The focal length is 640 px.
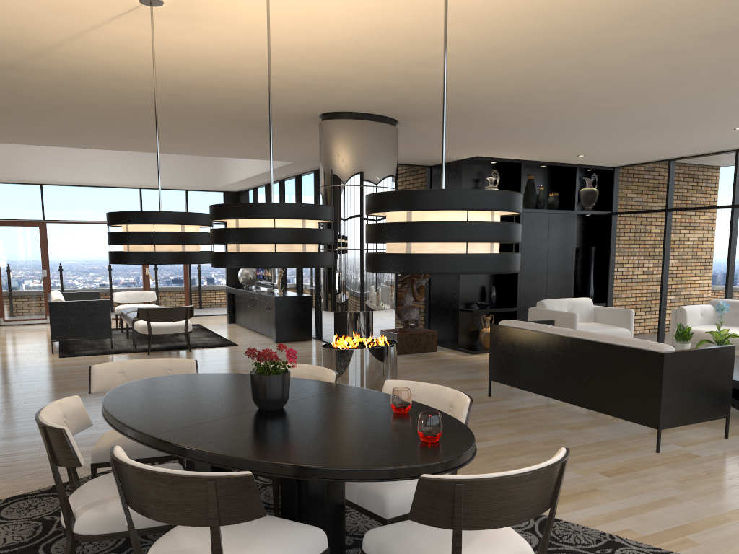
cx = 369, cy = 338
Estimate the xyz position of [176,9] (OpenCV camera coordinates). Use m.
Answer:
(-1.01, -1.72, 3.33)

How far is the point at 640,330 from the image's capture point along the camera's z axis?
963 centimetres

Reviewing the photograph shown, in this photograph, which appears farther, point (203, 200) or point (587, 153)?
point (203, 200)

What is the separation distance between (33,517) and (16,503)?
298 mm

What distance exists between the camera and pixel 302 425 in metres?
2.64

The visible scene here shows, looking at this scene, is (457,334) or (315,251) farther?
(457,334)

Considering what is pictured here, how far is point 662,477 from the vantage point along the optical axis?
419cm

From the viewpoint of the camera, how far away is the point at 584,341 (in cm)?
527

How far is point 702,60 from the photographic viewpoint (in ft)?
13.9

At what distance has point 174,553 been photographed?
227 cm

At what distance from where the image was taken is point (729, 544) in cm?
325

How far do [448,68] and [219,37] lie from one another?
5.21 ft

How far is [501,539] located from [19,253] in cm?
1259

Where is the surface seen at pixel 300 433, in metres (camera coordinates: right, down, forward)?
(-0.27, 0.38, 2.52)

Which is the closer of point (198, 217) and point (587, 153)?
point (198, 217)

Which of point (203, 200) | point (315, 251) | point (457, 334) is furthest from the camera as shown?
point (203, 200)

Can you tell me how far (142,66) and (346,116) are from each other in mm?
2006

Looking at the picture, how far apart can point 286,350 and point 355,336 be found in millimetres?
3255

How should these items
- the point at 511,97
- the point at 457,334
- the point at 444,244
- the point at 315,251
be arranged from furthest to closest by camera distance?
the point at 457,334, the point at 511,97, the point at 315,251, the point at 444,244

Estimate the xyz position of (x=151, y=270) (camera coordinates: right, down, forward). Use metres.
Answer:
(-4.61, -1.44, 13.49)

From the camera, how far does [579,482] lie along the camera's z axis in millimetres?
4102

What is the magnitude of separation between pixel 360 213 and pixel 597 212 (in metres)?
5.25

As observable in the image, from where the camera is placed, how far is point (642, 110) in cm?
580
